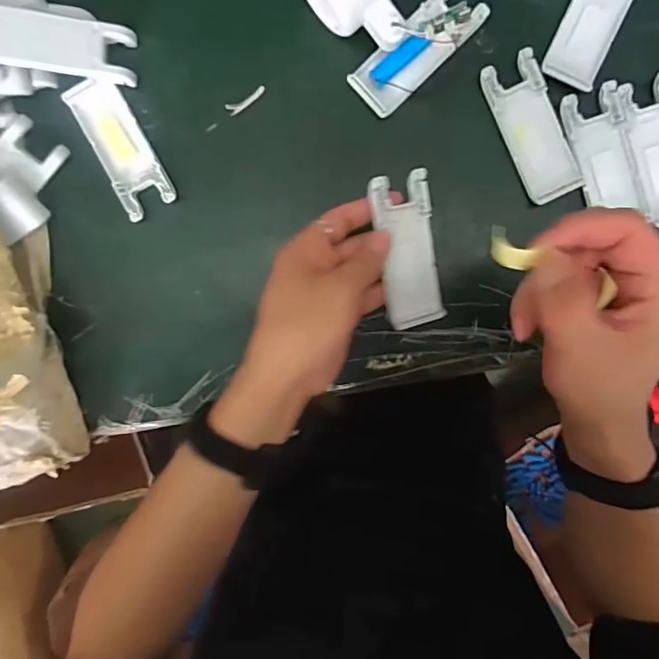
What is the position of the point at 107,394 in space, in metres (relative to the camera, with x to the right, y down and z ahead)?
(-0.181, 0.053, 0.398)

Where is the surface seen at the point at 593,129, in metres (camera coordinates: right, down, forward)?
(0.193, -0.146, 0.354)

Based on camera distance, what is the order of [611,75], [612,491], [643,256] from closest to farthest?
[643,256]
[612,491]
[611,75]

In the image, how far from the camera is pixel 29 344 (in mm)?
365

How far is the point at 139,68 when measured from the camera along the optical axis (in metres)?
0.37

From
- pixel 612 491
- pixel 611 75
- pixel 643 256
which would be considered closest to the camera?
pixel 643 256

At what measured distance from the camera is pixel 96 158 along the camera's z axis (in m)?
0.38

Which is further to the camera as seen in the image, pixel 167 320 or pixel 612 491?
pixel 167 320

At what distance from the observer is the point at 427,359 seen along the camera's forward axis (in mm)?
378

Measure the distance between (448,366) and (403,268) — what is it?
0.298 ft

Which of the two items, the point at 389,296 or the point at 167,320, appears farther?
the point at 167,320

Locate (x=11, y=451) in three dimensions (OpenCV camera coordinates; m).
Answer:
(-0.230, 0.088, 0.355)

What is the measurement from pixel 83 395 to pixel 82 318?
0.06 meters

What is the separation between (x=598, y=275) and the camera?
24.8cm

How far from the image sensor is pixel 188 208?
37.6cm

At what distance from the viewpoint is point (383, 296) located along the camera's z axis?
1.136 ft

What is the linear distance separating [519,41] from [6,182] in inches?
15.23

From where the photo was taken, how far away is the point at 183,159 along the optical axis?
373 millimetres

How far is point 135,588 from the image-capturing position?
310mm

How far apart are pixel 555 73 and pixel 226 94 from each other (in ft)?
0.79

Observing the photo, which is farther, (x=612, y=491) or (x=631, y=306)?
(x=612, y=491)

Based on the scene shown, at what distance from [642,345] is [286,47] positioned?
0.31 meters

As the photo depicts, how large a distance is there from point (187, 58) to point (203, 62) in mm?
13
